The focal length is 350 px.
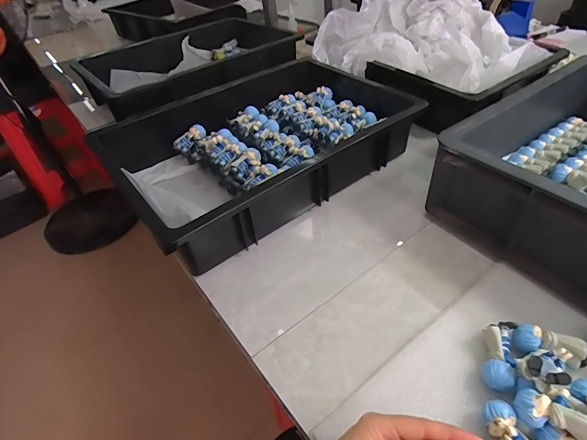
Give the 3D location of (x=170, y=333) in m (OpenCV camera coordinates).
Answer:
(-0.542, 0.504, 1.583)

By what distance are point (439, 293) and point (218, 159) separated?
1.205 feet

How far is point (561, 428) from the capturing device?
26.2 centimetres

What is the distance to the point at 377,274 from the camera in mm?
431

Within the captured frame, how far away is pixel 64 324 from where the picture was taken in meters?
1.579

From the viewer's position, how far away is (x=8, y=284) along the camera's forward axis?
1.630 m

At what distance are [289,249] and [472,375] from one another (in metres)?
0.249

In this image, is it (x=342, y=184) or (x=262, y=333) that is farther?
(x=342, y=184)

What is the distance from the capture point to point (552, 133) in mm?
562

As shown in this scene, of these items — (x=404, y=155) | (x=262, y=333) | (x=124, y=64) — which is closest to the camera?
(x=262, y=333)

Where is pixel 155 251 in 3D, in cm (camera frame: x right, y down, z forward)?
(-60.8, 13.9, 158.3)

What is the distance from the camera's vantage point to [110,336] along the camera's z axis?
1578mm

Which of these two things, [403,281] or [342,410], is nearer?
[342,410]

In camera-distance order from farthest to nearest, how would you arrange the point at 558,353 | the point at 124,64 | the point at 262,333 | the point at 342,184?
1. the point at 124,64
2. the point at 342,184
3. the point at 262,333
4. the point at 558,353

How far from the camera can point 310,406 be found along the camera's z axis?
32.8 cm

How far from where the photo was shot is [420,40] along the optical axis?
75.7 centimetres

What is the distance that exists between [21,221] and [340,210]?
5.882 ft

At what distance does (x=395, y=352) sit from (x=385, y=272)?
4.19 inches

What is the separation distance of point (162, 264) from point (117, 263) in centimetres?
20.2

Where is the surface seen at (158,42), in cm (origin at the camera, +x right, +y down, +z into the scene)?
(-32.8, -43.2, 87.3)

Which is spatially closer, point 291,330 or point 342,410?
point 342,410

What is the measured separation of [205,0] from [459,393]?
4.968ft

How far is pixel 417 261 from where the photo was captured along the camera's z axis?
17.34 inches
